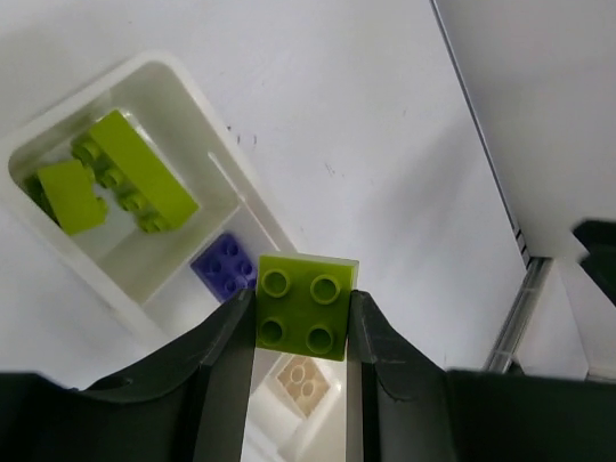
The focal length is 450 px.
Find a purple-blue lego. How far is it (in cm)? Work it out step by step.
Position in the image: (225, 265)
Edge pixels: (206, 286), (247, 253)
Apparent span = sqrt((247 - 206)^2 + (286 - 253)^2) = 53 px
Physical span: about 3.4 cm
Distance = focal length * physical span / apparent span = 450 * 3.4 / 53 = 28.9 cm
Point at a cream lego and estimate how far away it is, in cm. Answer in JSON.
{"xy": [302, 381], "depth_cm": 31.6}
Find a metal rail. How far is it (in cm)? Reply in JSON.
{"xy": [516, 316], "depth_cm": 60.9}
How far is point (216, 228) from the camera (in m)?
0.249
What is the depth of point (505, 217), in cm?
58.7
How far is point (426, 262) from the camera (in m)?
0.459
